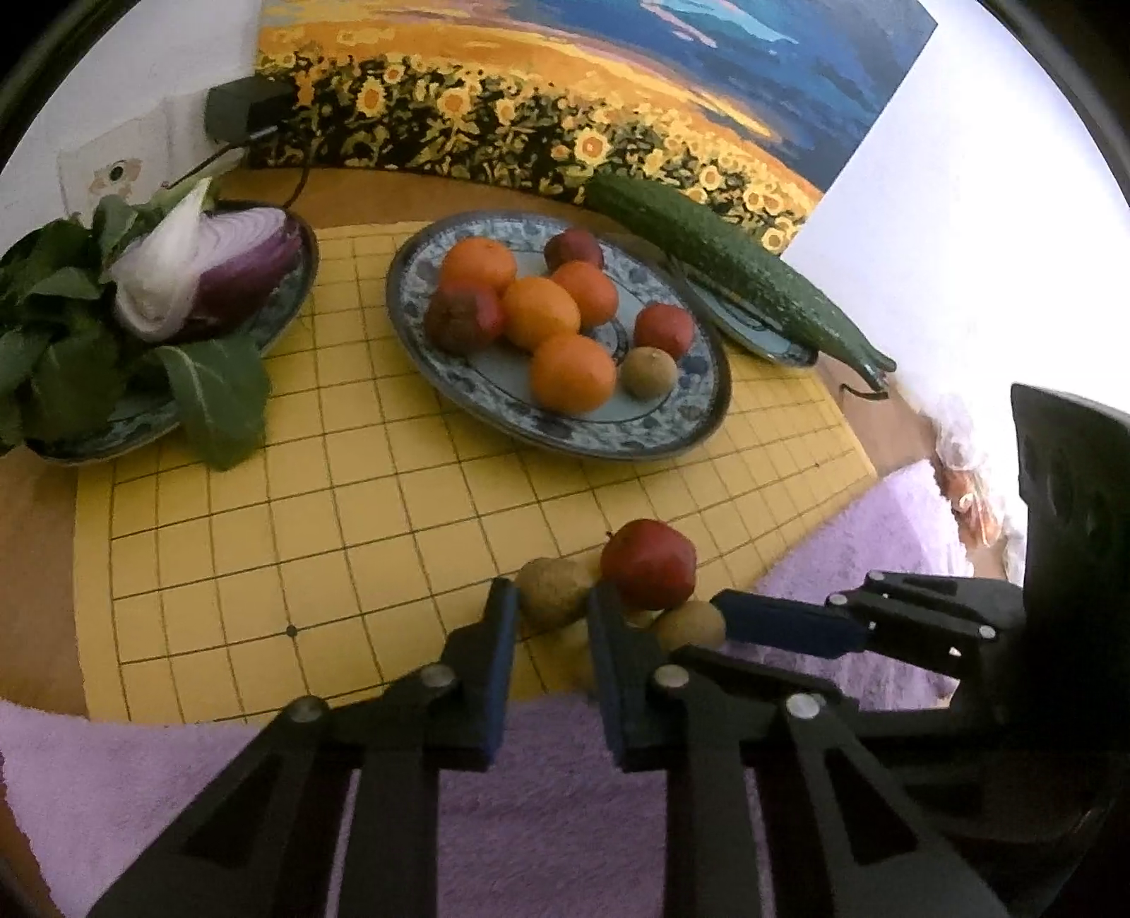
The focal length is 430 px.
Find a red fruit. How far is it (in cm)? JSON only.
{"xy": [649, 559], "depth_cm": 13.0}
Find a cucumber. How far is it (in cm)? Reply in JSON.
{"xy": [657, 212], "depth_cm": 23.0}
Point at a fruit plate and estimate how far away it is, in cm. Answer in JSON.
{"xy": [488, 383], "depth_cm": 16.7}
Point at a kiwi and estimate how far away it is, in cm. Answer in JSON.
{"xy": [649, 374], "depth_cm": 17.8}
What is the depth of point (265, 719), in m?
0.093
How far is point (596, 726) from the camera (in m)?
0.117
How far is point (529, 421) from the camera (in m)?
0.160
